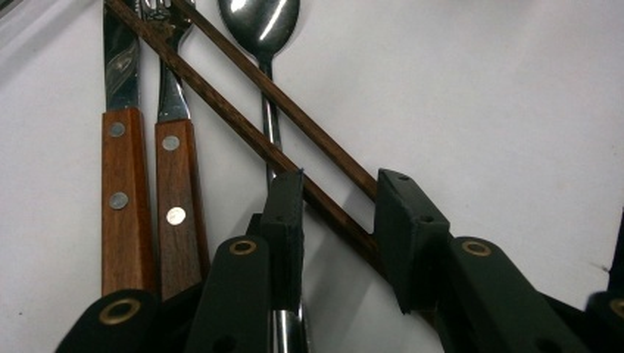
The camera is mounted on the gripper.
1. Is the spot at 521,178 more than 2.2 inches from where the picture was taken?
Yes
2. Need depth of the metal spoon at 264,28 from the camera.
Approximately 5.4 inches
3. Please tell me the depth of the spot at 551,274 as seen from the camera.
Approximately 4.2 inches
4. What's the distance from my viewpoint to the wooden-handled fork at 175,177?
Approximately 4.2 inches
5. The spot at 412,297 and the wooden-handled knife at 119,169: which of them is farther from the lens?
The wooden-handled knife at 119,169
